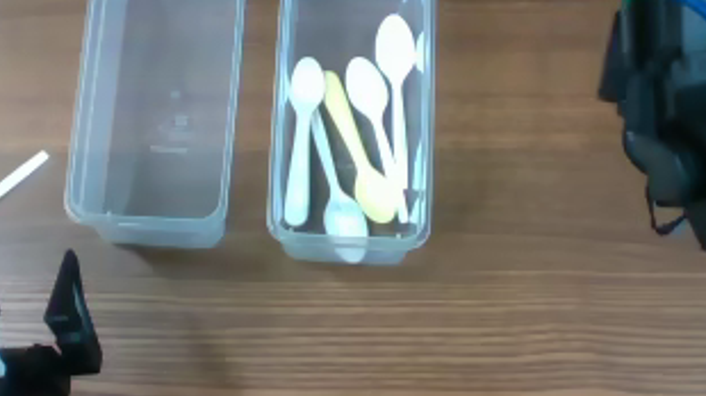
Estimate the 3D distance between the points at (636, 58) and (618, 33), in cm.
13.1
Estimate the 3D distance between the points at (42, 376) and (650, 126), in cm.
42.2
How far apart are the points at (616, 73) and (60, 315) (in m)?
0.411
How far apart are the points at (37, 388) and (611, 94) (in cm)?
44.8
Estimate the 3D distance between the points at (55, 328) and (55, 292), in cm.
2.7
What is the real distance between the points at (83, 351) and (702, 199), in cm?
41.5
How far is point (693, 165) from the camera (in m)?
0.513
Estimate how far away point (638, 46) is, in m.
0.576
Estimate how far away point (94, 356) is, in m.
0.730
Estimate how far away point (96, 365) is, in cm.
73.6
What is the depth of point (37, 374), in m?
0.701
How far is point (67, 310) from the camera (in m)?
0.698
